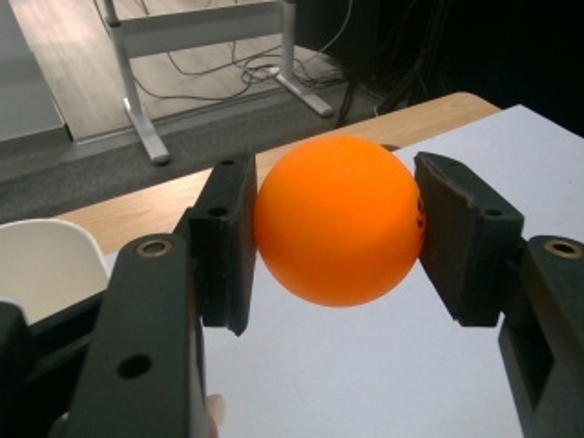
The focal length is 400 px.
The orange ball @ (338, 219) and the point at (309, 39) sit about 210 centimetres from each other.
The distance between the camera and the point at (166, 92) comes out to 202 centimetres.
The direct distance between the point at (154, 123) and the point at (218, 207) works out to 188 centimetres.
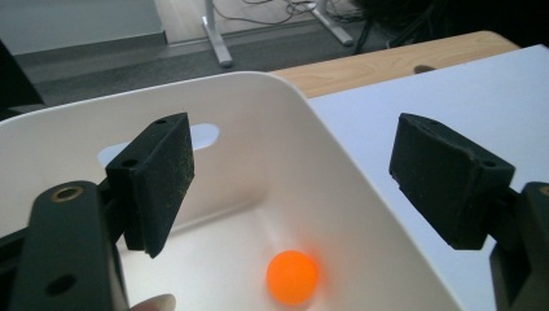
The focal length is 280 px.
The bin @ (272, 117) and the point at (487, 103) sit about 39 centimetres from each other.
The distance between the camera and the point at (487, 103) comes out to 42 centimetres.
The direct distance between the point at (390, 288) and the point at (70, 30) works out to 187 centimetres.
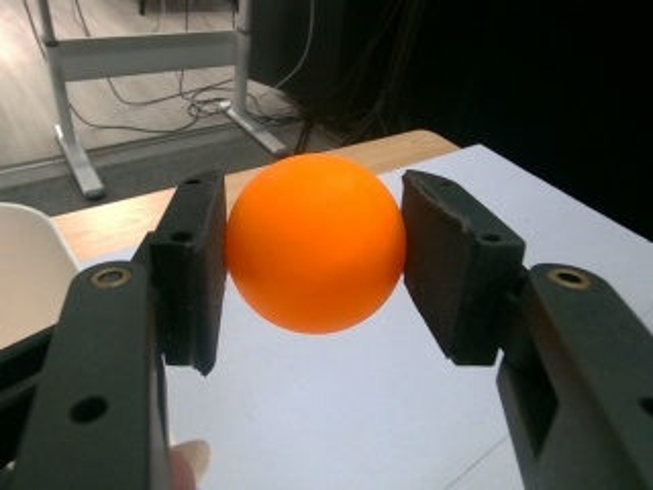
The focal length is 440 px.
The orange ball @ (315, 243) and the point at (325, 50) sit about 195 centimetres from each other.
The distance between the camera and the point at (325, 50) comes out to 187 centimetres.
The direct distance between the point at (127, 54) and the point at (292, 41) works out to 69 centimetres.
